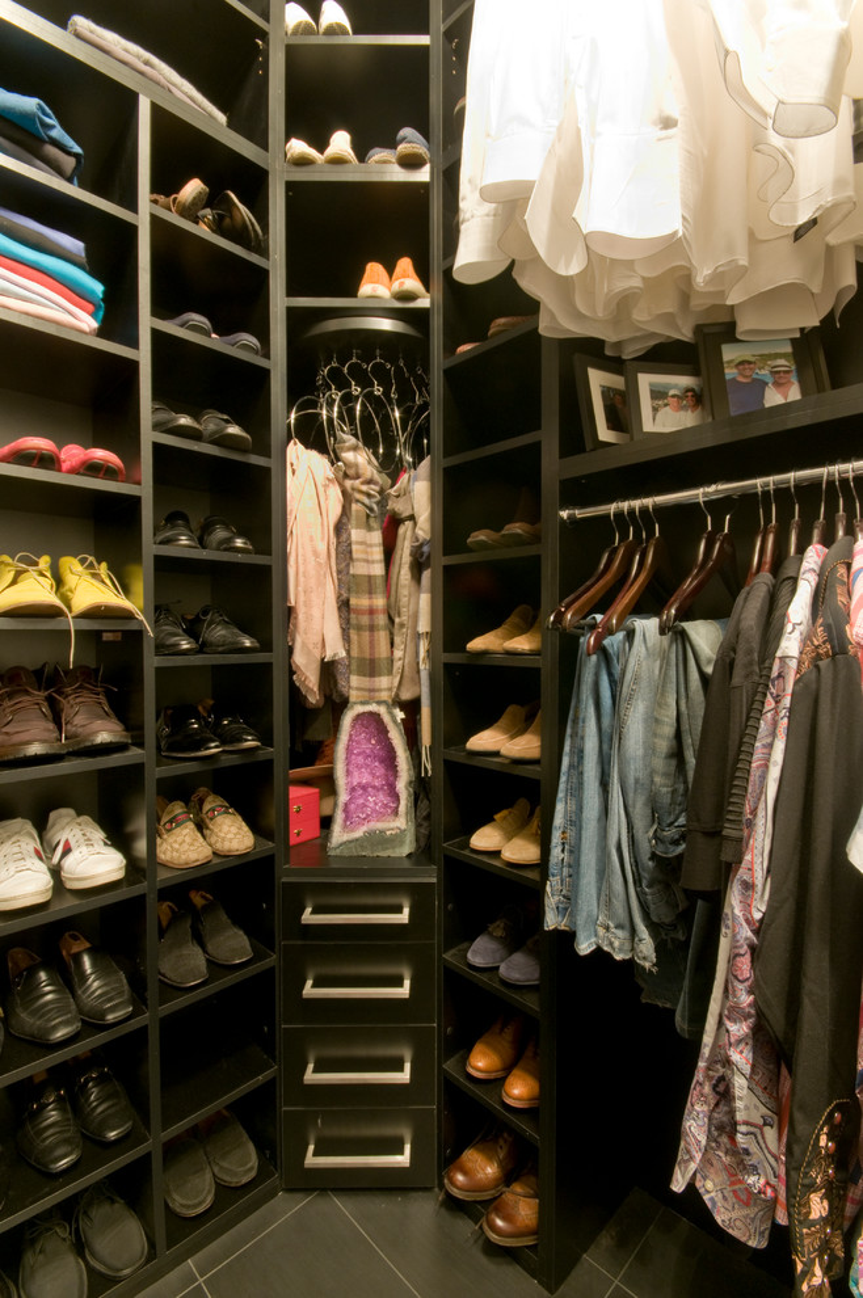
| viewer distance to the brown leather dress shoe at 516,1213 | 1.42 m |
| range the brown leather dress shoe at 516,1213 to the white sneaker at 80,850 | 1.05 m |
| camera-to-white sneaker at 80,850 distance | 1.35 m |
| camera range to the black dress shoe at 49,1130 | 1.31 m |
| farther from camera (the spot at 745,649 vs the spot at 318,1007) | The spot at 318,1007 |
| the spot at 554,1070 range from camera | 1.35 m |
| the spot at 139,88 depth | 1.33 m |
